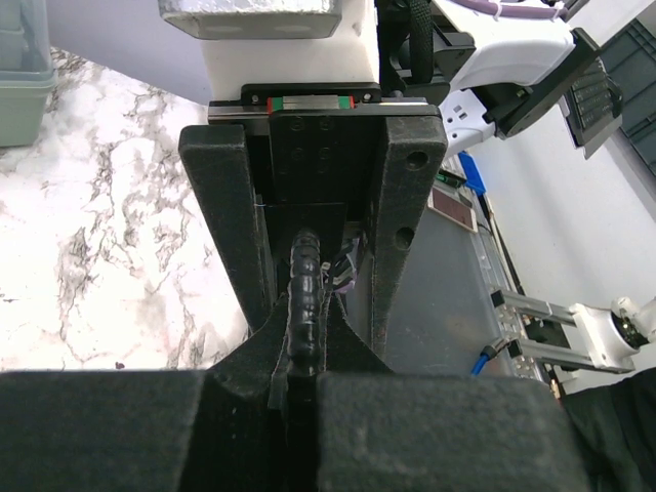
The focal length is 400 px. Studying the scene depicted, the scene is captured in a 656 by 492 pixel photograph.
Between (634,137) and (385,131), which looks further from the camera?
(634,137)

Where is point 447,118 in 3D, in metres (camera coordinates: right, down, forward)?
(0.131, -0.150, 0.453)

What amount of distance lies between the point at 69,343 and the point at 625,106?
2.638 meters

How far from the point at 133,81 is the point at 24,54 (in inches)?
9.51

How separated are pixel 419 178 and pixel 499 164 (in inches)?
116.83

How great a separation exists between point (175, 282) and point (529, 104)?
1.458 ft

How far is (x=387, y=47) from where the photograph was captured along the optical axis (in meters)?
0.223

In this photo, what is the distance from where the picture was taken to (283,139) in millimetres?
137

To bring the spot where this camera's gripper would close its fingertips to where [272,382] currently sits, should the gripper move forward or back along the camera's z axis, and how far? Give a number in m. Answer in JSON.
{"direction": "back", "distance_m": 0.081}

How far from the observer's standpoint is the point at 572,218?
2290 mm

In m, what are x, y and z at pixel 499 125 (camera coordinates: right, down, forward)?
(0.184, -0.137, 0.437)

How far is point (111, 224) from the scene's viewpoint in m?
0.484

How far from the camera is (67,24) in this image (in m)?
0.575

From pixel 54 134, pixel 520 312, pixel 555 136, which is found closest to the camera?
pixel 54 134

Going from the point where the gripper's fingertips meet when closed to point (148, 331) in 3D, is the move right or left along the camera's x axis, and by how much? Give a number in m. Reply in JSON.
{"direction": "left", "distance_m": 0.197}

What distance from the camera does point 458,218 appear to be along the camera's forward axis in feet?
3.049

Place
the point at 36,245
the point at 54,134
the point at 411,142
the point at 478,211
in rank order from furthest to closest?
the point at 478,211 > the point at 54,134 > the point at 36,245 > the point at 411,142

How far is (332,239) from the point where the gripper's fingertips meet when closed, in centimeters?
4.3

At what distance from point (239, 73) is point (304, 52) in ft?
0.073

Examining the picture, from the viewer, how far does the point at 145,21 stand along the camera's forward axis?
1.921 feet

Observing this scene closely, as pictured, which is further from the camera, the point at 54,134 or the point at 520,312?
the point at 520,312

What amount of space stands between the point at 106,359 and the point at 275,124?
380 millimetres

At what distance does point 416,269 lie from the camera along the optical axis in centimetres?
76.1

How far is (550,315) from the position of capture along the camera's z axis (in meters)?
0.912

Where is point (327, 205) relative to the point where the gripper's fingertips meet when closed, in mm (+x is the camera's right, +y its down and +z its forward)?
(5, -38, 17)

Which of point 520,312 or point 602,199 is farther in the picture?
point 602,199

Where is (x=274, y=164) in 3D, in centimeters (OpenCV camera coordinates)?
(-2.1, -3.1, 14.4)
